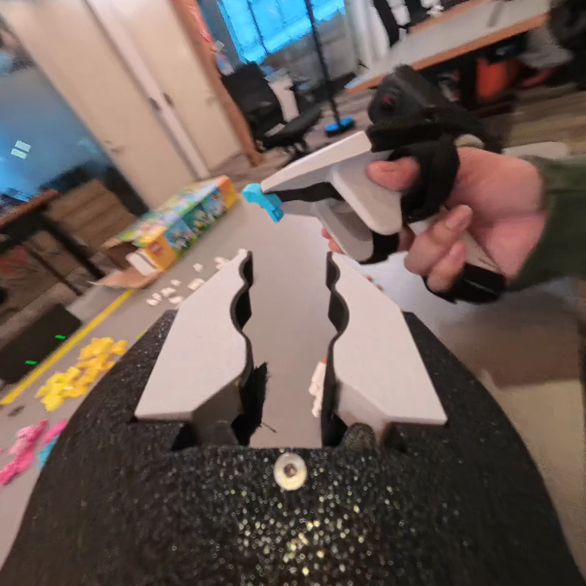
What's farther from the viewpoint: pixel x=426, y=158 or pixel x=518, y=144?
pixel x=518, y=144
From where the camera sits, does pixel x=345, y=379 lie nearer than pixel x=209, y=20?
yes
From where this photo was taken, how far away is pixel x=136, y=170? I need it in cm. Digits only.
363.5
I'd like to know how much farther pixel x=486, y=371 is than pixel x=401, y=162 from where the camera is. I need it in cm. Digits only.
3.5
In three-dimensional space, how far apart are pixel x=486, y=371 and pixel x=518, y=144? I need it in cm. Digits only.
208.0
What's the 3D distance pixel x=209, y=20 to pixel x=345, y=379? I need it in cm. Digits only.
630.5
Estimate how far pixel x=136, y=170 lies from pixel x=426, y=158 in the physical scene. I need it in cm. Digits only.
444.5
